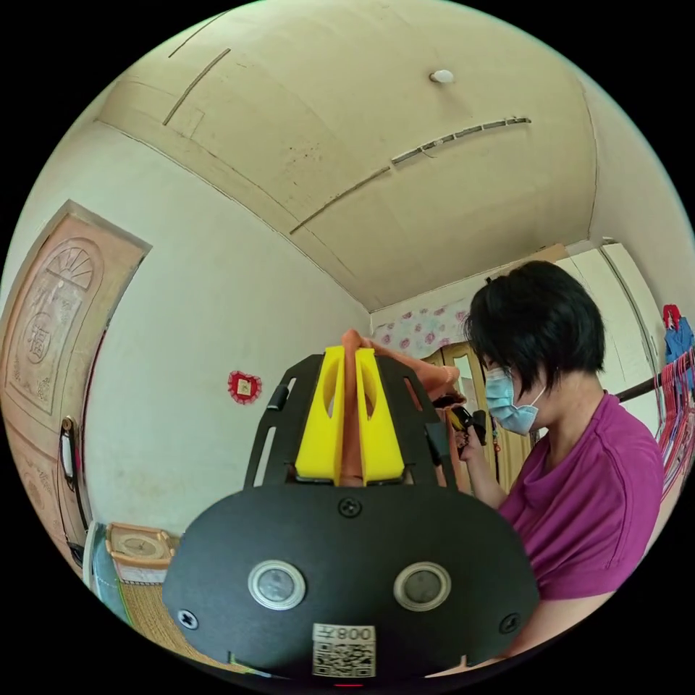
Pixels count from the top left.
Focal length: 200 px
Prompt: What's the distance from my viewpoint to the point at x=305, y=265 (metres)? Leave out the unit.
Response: 2.55

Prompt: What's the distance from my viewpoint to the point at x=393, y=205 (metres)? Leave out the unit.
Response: 1.89

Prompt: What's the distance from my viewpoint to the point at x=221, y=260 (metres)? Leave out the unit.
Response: 1.54

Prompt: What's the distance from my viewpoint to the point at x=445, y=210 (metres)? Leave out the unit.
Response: 1.86

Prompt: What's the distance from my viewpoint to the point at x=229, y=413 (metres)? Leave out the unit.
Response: 1.39

